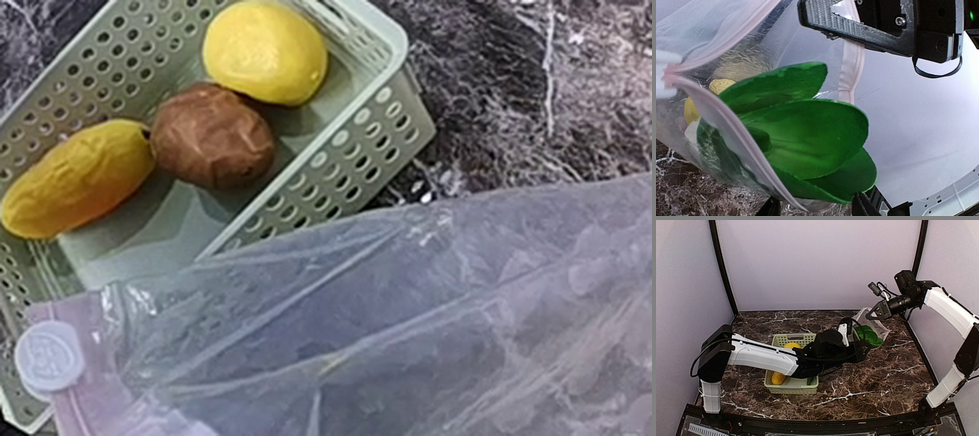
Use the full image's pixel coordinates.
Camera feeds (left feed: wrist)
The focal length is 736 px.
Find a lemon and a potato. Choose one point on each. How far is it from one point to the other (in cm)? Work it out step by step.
Lemon: pixel (265, 50), depth ≈ 42.4 cm
Potato: pixel (213, 134), depth ≈ 41.3 cm
Difference in the image plane ≈ 5.8 cm
Depth difference = 42.4 − 41.3 = 1.1 cm
Distance = √(difference in the image plane² + depth difference²) = √(5.8² + 1.1²) = 5.9 cm
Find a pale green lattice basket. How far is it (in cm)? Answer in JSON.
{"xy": [348, 151], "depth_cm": 36.6}
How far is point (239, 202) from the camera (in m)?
0.454
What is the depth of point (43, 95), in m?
0.476
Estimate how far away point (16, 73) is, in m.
0.638
